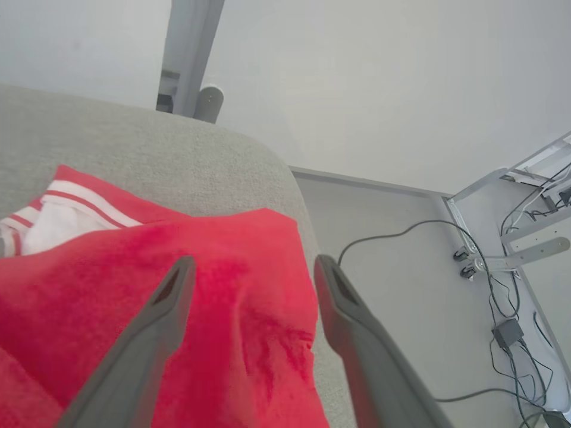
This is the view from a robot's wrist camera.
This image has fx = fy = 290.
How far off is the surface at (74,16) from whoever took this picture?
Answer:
Approximately 31.0 cm.
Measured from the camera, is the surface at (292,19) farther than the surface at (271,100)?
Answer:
No.
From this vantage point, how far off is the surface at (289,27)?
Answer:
49.9 cm or so.
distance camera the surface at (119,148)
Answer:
Its depth is about 26.0 cm.
